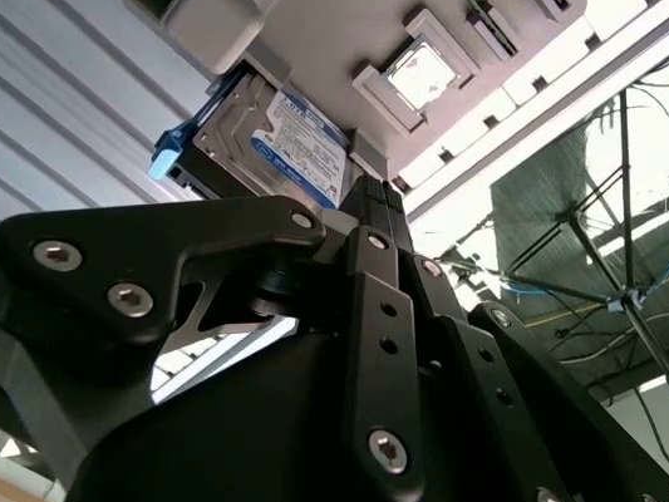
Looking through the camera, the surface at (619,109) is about 115.2 centimeters away.
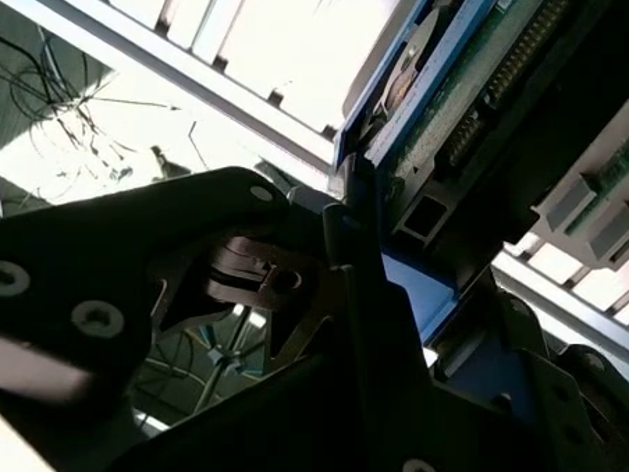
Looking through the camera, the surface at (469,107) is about 11.7 centimeters away.
